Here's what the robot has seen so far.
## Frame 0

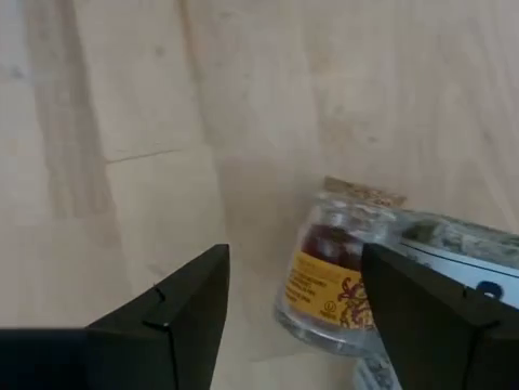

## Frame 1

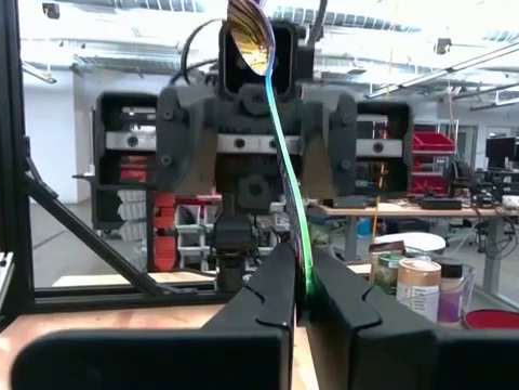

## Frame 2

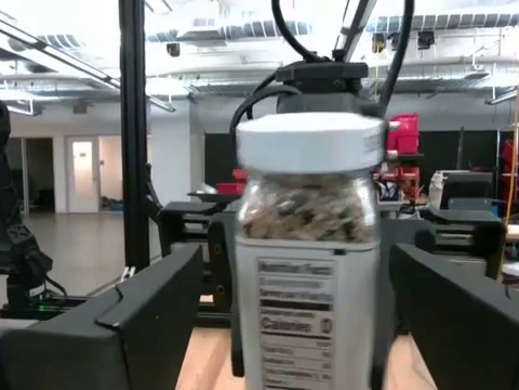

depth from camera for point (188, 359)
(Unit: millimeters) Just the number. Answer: 521
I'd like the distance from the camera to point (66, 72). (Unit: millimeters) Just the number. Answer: 4686
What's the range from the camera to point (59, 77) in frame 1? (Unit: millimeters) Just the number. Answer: 4686
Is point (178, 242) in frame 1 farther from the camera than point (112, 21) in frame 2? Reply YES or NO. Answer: NO
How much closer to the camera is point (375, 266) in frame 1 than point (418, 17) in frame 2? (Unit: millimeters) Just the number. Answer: 2876
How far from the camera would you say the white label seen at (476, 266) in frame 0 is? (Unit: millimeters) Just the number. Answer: 109
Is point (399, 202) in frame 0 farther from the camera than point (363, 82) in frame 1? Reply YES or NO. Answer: NO
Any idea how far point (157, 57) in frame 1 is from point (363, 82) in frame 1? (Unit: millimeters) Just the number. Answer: 2904
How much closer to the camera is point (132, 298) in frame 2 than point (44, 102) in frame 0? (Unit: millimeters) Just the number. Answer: 85
